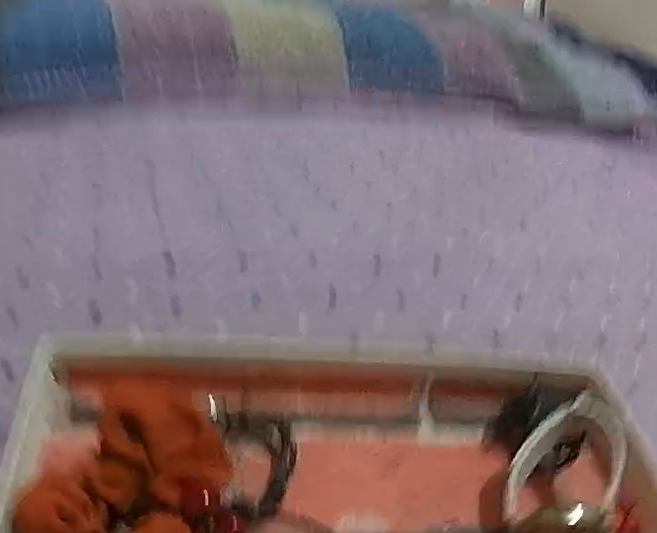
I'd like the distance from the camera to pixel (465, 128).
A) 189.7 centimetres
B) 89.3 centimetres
B
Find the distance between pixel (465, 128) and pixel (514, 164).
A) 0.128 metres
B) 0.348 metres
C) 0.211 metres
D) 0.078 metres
A
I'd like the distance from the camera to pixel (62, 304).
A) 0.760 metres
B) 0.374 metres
B
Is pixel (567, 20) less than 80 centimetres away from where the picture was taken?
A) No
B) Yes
A
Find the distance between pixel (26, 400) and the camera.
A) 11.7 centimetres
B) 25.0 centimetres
B
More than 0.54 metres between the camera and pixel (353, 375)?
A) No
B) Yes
A
